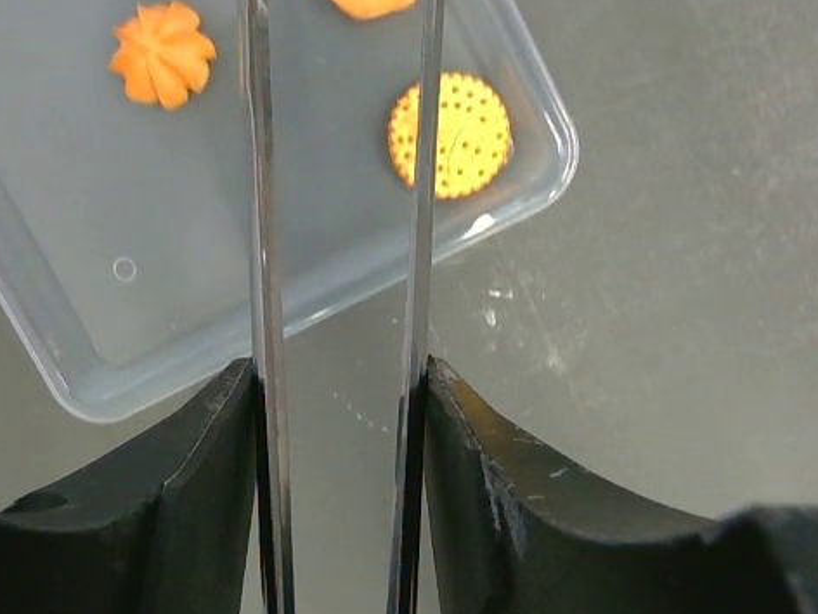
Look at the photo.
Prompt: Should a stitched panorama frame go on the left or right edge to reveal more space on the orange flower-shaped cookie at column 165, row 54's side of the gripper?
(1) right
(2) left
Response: (2)

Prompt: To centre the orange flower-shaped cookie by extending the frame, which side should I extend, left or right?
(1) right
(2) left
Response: (2)

